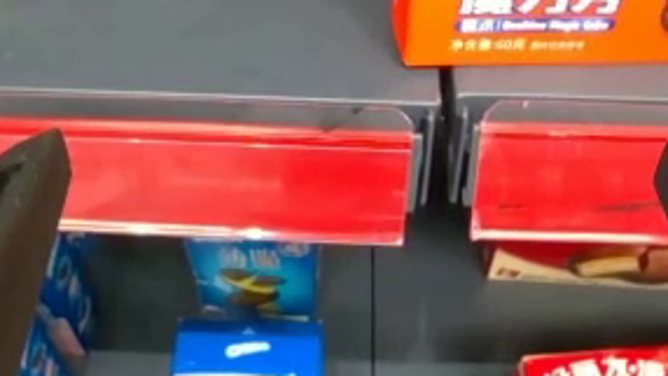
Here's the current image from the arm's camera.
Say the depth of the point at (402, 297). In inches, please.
26.5 inches from the camera.
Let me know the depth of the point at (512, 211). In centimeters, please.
Close to 25.0 centimeters.
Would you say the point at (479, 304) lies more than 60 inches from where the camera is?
Nope
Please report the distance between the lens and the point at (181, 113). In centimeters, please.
Maybe 24.4 centimeters.
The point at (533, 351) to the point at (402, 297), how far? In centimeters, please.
About 11.8 centimeters apart.
